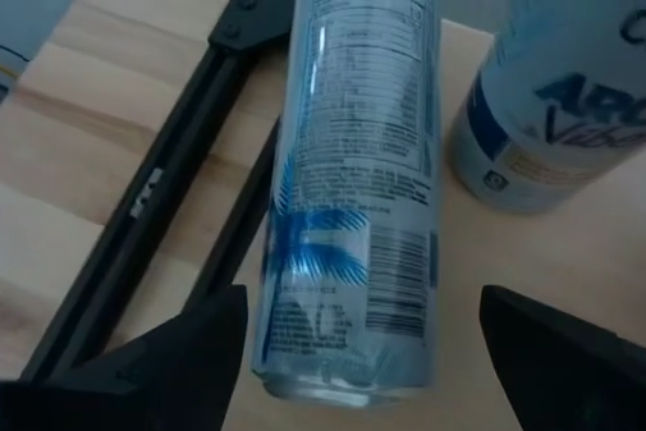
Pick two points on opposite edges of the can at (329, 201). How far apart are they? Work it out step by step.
True size ≈ 5.1 cm
Endpoints: (270, 199), (437, 205)
Size in the image = √((437 − 270)² + (205 − 199)²) = 167 px
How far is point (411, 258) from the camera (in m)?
0.115
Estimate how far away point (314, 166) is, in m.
0.120
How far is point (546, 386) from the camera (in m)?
0.080
